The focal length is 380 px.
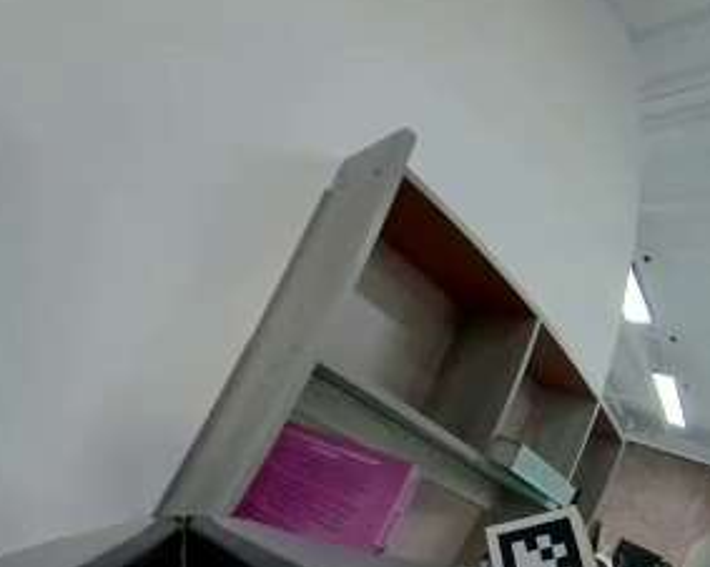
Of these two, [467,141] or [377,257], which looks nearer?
[377,257]

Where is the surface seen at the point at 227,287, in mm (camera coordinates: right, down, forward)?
(-146, 2, 431)

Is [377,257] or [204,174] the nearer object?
[204,174]

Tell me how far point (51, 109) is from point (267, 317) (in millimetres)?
357

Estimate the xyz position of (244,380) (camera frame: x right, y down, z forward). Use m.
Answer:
(-0.120, 0.110, 0.411)

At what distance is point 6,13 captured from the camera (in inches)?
11.08

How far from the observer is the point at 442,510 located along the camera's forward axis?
66.2 centimetres

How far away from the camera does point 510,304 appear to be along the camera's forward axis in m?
0.571

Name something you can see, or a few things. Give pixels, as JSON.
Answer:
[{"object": "pink book", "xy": [327, 482]}]

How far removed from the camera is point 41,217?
306mm

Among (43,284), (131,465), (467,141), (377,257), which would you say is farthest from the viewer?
(467,141)

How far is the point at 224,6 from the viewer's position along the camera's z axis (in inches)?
17.71

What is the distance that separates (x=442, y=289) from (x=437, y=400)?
16.7 cm

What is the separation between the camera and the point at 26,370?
0.941 ft

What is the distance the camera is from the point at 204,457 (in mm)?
374

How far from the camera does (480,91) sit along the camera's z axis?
737 millimetres

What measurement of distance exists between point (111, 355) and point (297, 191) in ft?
1.010

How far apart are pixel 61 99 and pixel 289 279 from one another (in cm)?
34.7
